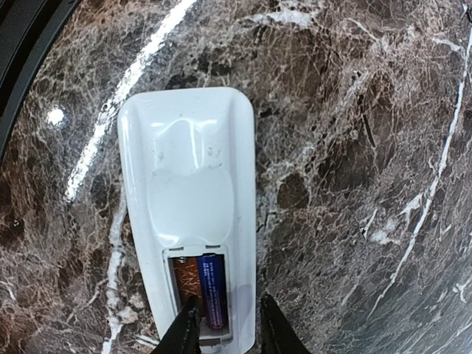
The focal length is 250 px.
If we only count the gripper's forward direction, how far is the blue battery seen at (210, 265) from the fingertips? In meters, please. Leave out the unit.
0.007
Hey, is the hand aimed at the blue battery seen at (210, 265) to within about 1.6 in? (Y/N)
Y.
